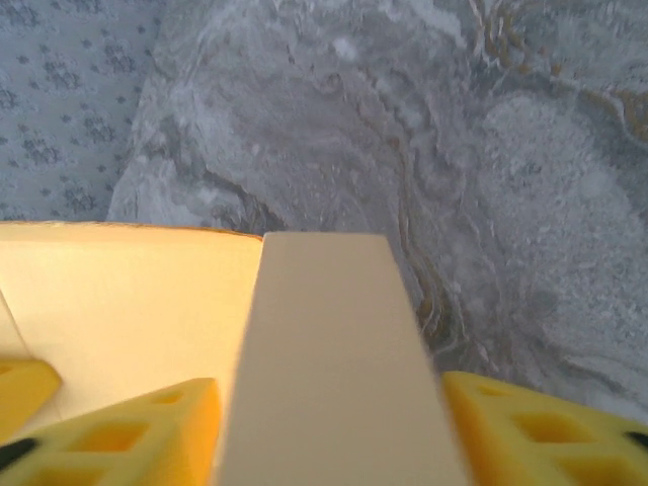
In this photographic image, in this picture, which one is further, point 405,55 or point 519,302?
point 405,55

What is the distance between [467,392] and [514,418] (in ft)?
0.036

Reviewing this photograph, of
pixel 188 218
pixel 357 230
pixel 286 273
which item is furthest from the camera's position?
pixel 188 218

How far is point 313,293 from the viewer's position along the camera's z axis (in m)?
0.101

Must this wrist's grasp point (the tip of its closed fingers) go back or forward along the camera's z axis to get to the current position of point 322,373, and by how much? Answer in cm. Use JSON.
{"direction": "back", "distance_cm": 1.7}

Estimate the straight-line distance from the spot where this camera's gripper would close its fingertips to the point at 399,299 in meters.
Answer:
0.028

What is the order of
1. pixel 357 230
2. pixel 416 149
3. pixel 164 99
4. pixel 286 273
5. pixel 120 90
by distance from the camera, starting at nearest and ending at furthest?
pixel 286 273 < pixel 416 149 < pixel 357 230 < pixel 164 99 < pixel 120 90

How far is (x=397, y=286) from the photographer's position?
10.2 cm

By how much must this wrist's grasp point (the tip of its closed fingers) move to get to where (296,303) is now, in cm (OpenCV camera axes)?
(-0.8, -2.1, 0.4)

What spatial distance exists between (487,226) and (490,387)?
5.07 inches

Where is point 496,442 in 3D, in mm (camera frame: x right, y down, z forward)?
(28, 33, 65)

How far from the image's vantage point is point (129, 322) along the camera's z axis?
0.503 ft

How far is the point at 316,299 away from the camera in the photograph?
99 millimetres

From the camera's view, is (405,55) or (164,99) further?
(164,99)

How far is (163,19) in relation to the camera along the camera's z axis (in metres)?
0.594

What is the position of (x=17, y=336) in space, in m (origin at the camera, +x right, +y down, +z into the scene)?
(-0.121, 0.037, 0.154)

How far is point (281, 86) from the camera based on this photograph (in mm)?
342

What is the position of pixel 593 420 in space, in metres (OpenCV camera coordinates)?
(0.046, 0.030, 0.066)

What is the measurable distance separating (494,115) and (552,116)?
28mm

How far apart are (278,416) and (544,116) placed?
7.28 inches

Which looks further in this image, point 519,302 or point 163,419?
point 519,302

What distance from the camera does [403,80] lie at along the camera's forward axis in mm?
249

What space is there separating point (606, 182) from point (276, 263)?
0.472 ft

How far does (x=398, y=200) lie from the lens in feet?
0.771

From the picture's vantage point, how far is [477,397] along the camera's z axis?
0.076m

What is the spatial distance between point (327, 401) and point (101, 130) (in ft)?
2.268

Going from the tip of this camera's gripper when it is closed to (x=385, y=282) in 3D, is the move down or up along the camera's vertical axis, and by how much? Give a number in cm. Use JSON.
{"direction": "up", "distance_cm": 2.5}
